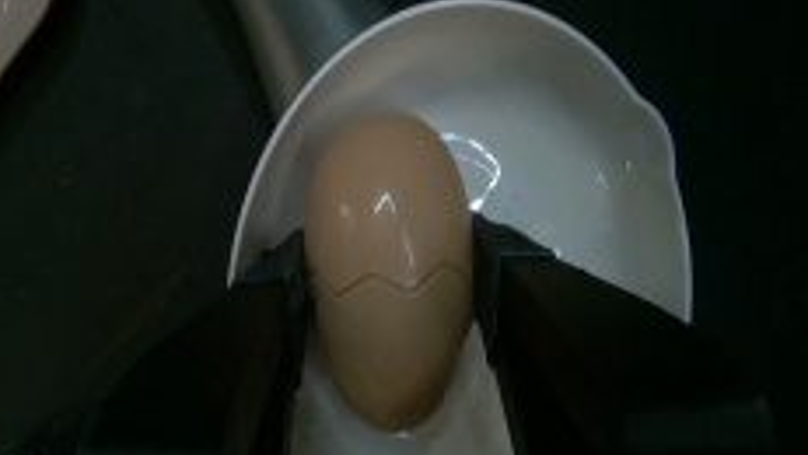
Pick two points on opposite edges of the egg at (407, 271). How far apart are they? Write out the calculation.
Actual span ≈ 3.7 cm
Edges: (309, 271), (470, 271)
Span in the image = 470 - 309 = 161 px
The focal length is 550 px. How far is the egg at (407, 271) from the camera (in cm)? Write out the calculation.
Distance from the camera = focal length * actual span / span in the image = 550 * 3.7 / 161 = 12.6 cm
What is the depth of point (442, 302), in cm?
12.2
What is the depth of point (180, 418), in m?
0.075
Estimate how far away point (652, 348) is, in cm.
8.3
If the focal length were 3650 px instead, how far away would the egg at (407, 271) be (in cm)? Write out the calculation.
Distance from the camera = focal length * actual span / span in the image = 3650 * 3.7 / 161 = 83.9 cm
